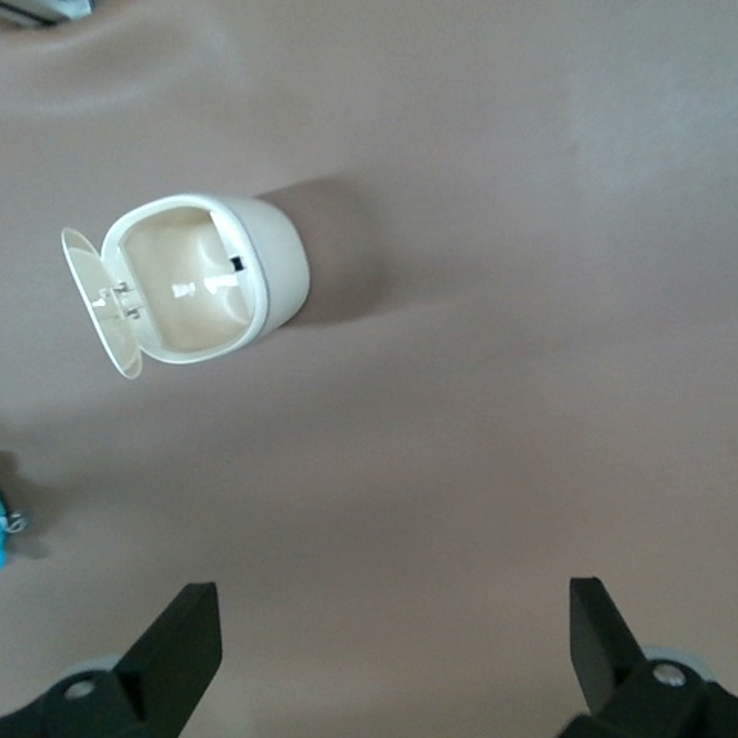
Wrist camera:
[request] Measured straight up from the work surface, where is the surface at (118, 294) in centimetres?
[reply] 14.7
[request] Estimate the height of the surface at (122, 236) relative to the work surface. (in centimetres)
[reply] 13.9
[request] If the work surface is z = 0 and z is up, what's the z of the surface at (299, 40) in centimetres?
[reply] 0.0
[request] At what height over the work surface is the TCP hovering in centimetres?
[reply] 44.4
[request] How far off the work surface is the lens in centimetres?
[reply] 57.5
